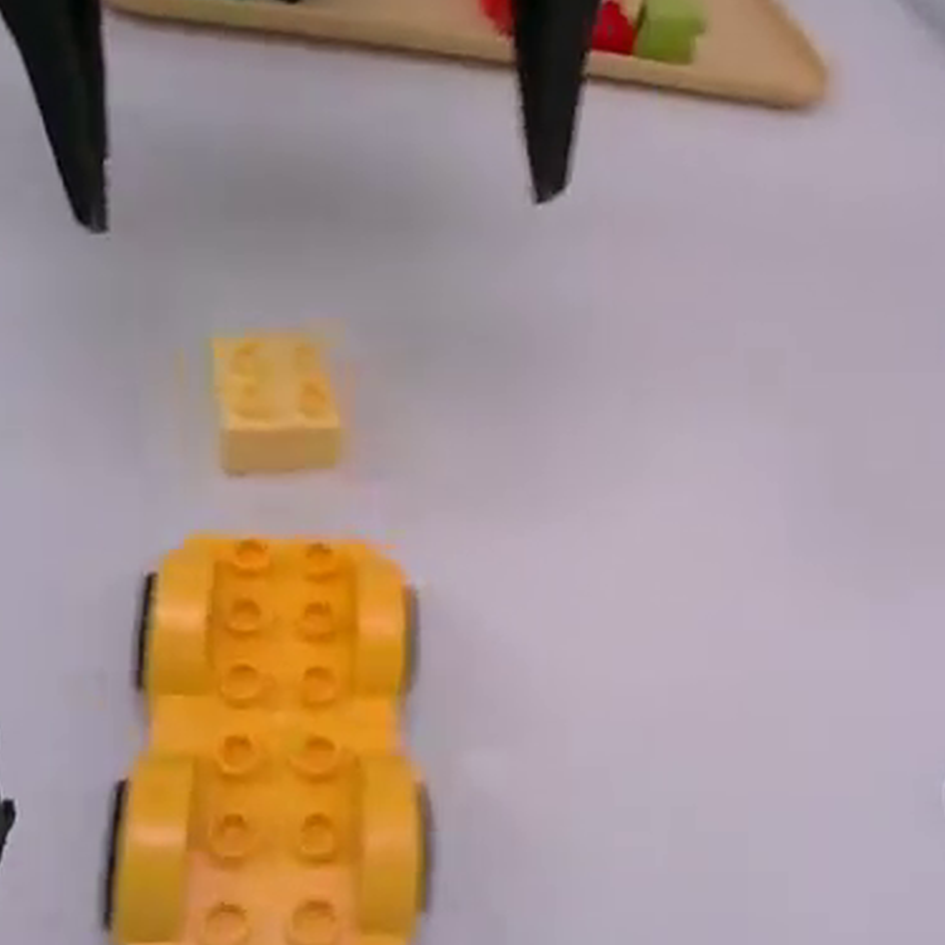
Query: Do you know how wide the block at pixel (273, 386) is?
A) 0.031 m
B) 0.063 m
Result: A
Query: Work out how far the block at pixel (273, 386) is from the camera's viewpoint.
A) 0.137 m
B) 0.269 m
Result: B
